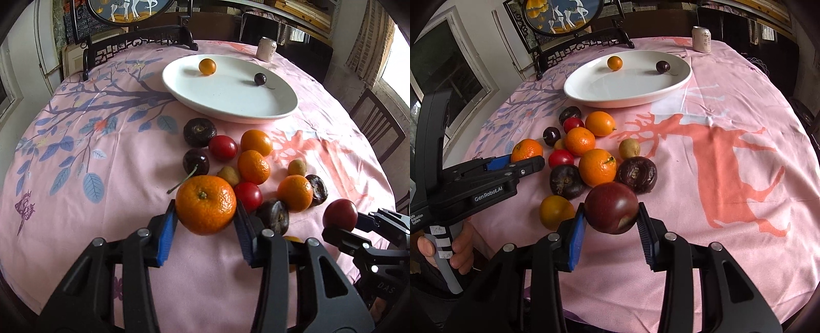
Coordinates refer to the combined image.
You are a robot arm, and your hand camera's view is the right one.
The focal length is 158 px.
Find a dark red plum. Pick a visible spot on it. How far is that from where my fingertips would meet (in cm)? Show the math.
Where the fingertips would meet: pixel (614, 210), depth: about 12.9 cm
Dark red plum: pixel (611, 208), depth: about 9.7 cm
Ahead = object depth - fingertip depth = 9.7 - 12.9 = -3.2 cm
Right of the fingertips: about -0.2 cm
Down from the fingertips: about -1.1 cm
Straight-line distance = sqrt(ahead^2 + right^2 + down^2) = sqrt((-3.2)^2 + (-0.2)^2 + (-1.1)^2) = 3.4 cm
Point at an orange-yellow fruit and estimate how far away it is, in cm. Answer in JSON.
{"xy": [556, 211], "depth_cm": 13.2}
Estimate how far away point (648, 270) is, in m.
0.107
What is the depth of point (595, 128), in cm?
20.0
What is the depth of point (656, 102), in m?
0.231
